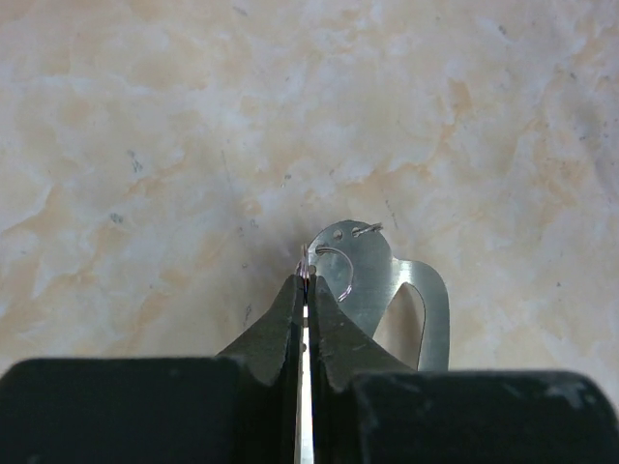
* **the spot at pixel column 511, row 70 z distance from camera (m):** 0.248
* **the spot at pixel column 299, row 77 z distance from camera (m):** 0.208
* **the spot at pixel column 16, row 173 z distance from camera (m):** 0.166
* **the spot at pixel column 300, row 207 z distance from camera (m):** 0.199
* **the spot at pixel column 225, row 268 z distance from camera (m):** 0.185
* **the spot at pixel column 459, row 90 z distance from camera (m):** 0.235
